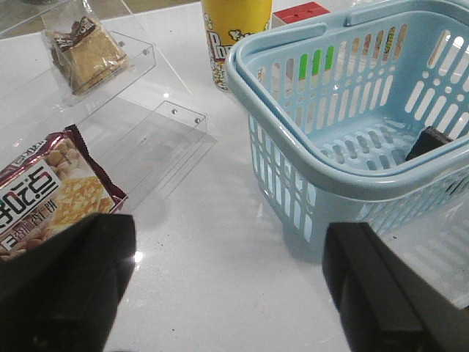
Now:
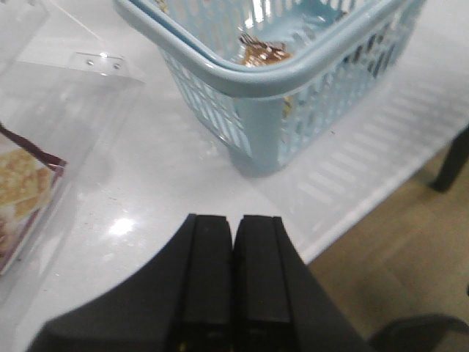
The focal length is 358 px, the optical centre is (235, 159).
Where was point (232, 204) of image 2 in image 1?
[277, 284]
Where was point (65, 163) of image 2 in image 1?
[127, 198]
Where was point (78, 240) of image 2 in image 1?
hidden
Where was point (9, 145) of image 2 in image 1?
[87, 171]
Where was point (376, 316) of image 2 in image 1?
out of view
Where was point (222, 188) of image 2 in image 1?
[269, 265]
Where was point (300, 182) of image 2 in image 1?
hidden
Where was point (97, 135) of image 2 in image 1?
[162, 178]
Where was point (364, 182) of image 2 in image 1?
hidden
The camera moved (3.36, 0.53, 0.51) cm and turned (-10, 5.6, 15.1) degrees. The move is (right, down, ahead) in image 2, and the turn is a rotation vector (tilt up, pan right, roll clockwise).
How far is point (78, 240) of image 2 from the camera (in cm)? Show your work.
Same point in image 1: hidden, so can't triangulate
Depth ≈ 40.3 cm
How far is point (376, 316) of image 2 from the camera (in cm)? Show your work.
Same point in image 1: out of view, so can't triangulate
Depth ≈ 108.4 cm
